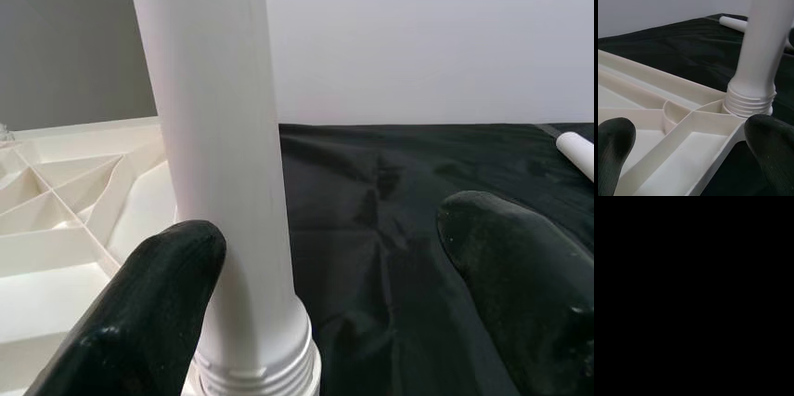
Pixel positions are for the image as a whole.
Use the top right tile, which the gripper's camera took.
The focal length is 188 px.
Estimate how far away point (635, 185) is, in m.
0.159
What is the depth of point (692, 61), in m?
0.396
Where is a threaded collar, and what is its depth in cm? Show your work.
Pixel: (751, 100)
Endpoints: (724, 98), (771, 106)
Size in the image = √((771 - 724)² + (106 - 98)²) = 48 px
Physical size ≈ 5.0 cm
Depth = focal length · physical size / size in the image = 188 · 5.0 / 48 = 19.6 cm
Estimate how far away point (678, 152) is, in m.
0.192
